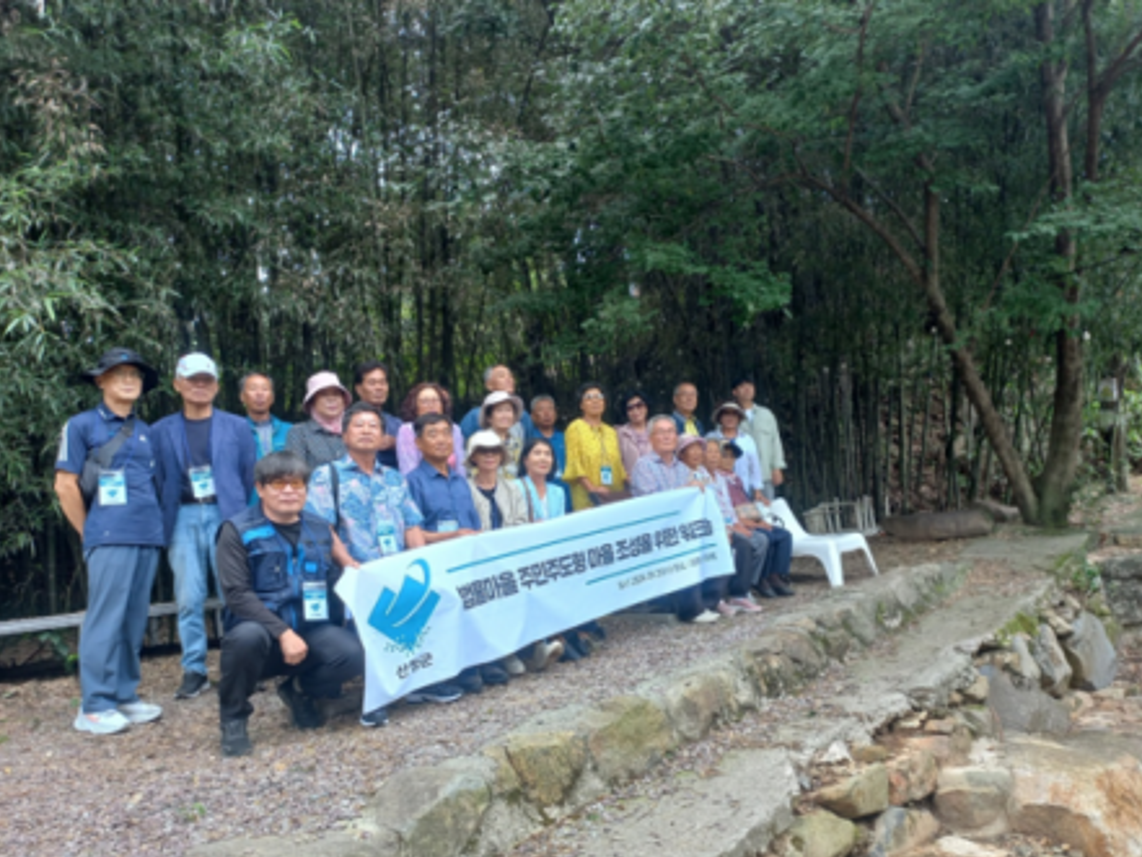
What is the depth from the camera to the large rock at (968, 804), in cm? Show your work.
Edges: (933, 799), (1010, 799)
Physical size across the line of sight ≈ 30.4 cm
Size in the image = 1010 − 933 = 77 px
Focal length ≈ 980 px
Distance = focal length × physical size ÷ size in the image = 980 × 30.4 ÷ 77 = 386.9 cm
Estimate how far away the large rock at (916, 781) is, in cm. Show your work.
Edges: (913, 751), (913, 802)
Physical size across the line of sight ≈ 19.6 cm
Size in the image = 802 − 751 = 51 px
Distance = focal length × physical size ÷ size in the image = 980 × 19.6 ÷ 51 = 376.6 cm
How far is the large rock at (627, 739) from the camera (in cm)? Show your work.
Edges: (587, 740), (678, 740)
Physical size across the line of sight ≈ 30.2 cm
Size in the image = 678 − 587 = 91 px
Distance = focal length × physical size ÷ size in the image = 980 × 30.2 ÷ 91 = 325.2 cm
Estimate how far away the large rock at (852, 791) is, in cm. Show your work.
Edges: (817, 804), (888, 769)
Physical size across the line of sight ≈ 27.5 cm
Size in the image = √((888 − 817)² + (804 − 769)²) = 79 px
Distance = focal length × physical size ÷ size in the image = 980 × 27.5 ÷ 79 = 341.1 cm
